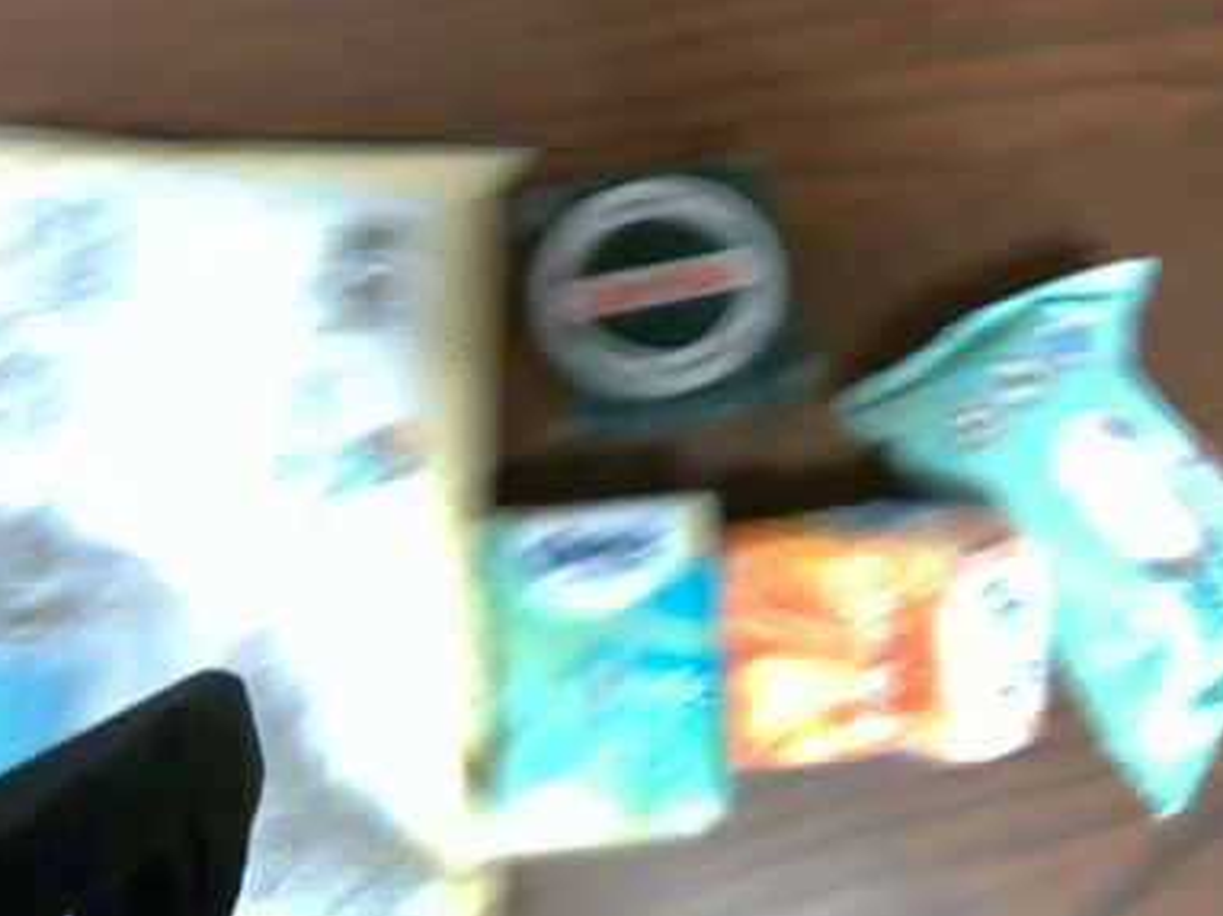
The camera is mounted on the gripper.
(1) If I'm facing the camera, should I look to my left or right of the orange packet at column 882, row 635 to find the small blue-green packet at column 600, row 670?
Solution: right
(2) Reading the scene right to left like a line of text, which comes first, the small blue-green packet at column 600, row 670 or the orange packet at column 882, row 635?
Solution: the orange packet
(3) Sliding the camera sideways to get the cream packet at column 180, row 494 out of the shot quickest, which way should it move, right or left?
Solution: right
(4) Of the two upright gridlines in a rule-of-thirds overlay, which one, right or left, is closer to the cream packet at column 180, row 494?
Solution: left
